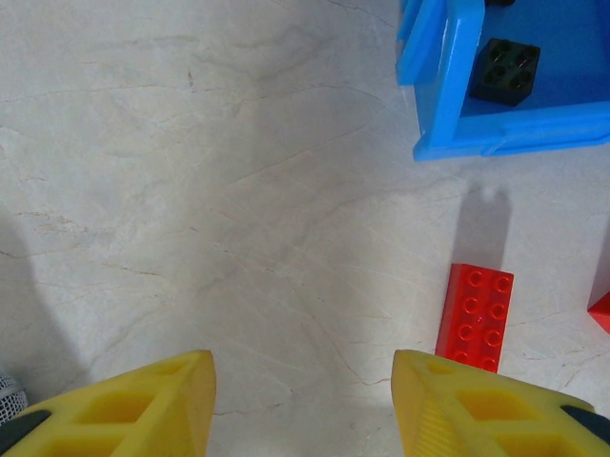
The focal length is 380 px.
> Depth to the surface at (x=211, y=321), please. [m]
~0.250 m.
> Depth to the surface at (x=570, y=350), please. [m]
~0.235 m.
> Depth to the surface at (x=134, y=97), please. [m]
~0.267 m.
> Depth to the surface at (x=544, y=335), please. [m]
~0.237 m.
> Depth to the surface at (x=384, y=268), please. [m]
~0.246 m.
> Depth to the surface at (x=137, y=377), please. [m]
~0.074 m.
